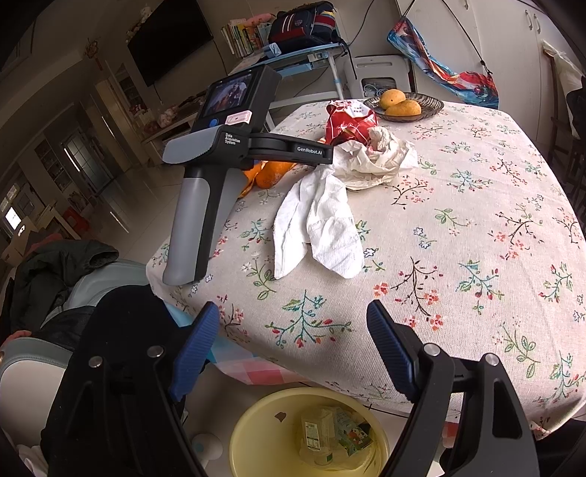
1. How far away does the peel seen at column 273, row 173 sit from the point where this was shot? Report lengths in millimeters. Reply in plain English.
274 mm, roughly.
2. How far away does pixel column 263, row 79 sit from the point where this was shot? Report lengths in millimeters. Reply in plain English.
173 mm, roughly.
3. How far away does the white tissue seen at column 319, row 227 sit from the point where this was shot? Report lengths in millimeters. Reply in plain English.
185 mm, roughly.
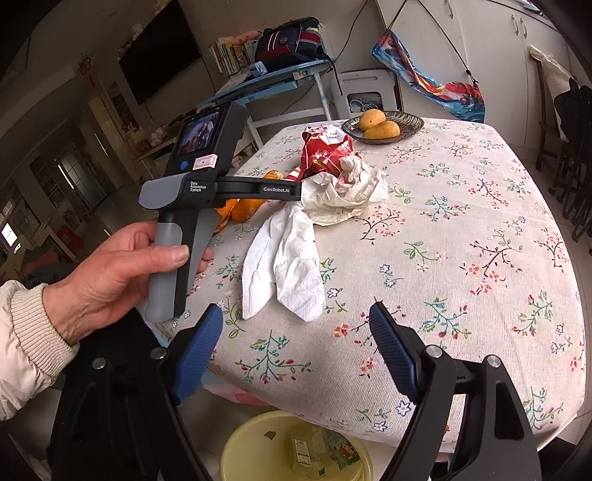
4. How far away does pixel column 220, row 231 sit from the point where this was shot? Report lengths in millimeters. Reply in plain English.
284 mm, roughly.
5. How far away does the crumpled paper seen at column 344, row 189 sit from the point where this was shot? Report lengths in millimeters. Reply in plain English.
220 mm, roughly.
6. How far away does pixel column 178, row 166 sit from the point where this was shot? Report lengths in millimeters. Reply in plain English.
193 mm, roughly.
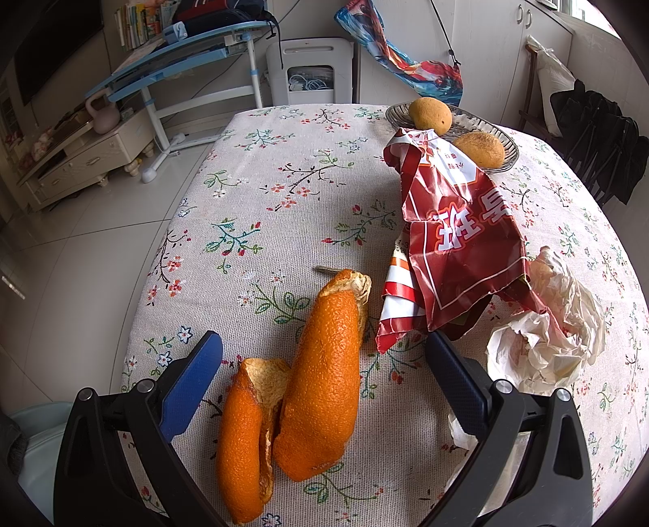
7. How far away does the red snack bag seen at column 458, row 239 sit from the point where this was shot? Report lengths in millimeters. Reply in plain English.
117 mm, roughly.
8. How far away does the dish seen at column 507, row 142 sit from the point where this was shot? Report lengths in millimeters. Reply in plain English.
201 mm, roughly.
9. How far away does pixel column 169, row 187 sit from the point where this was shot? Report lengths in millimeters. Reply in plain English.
927 mm, roughly.
